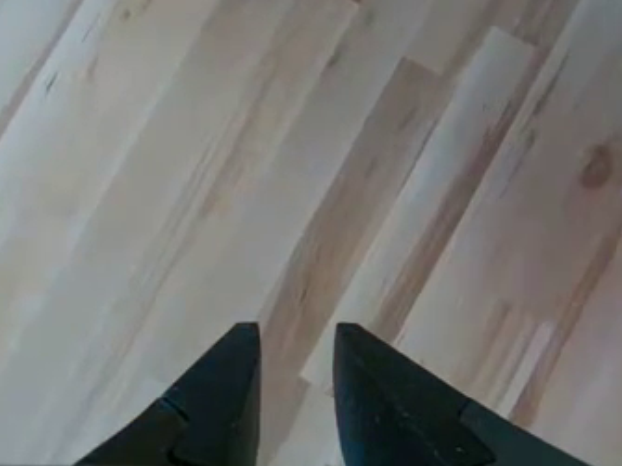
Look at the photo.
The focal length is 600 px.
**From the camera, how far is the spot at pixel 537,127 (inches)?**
That's 17 in.

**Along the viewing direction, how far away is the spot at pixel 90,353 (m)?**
Maybe 0.40 m.

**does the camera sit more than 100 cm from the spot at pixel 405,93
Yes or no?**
no

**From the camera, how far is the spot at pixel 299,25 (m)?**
I'd say 0.44 m.

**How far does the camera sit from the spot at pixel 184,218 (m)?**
I'd say 0.42 m.

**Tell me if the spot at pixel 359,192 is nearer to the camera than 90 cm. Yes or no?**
yes

